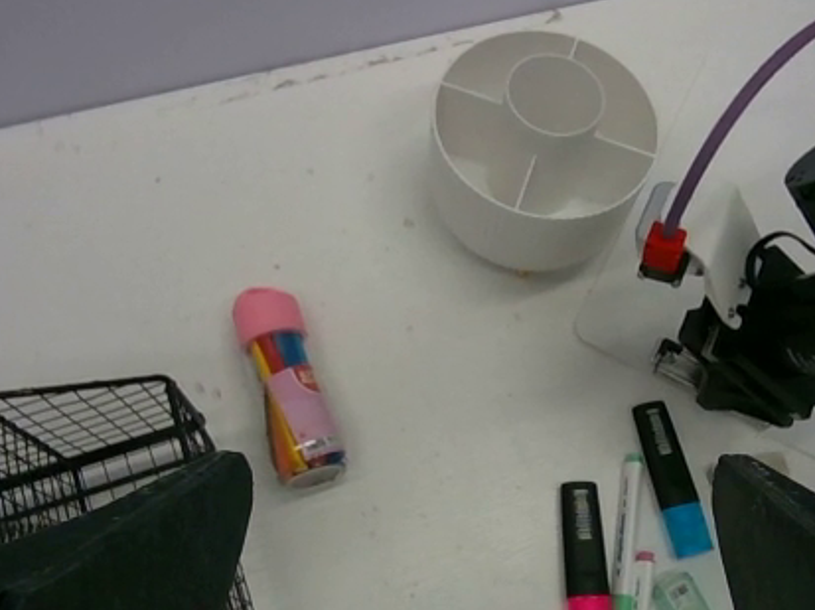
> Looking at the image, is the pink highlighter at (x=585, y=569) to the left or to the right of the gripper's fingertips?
Right.
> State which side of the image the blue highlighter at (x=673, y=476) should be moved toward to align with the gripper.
Left.
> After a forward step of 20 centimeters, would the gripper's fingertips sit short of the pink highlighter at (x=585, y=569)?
No.
